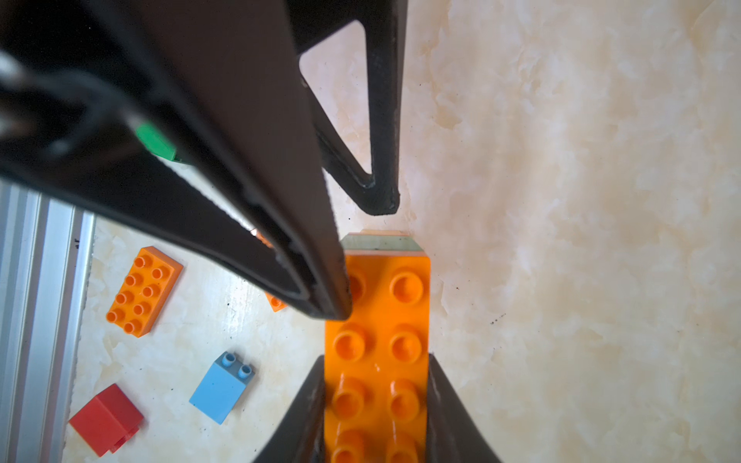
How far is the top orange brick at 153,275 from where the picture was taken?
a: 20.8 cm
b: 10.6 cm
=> a
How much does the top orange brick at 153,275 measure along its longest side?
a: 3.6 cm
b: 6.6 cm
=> b
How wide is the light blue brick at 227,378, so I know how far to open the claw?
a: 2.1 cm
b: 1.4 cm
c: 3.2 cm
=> c
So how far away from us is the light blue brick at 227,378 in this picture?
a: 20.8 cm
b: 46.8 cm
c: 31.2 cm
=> a
